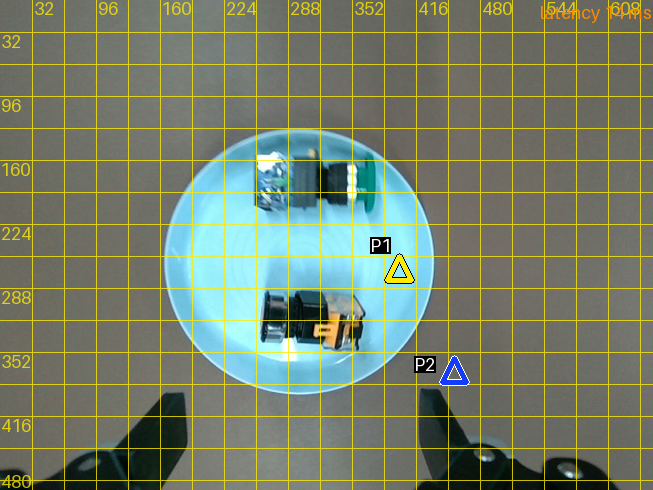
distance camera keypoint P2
~30.5 cm
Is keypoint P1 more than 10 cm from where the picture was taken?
yes
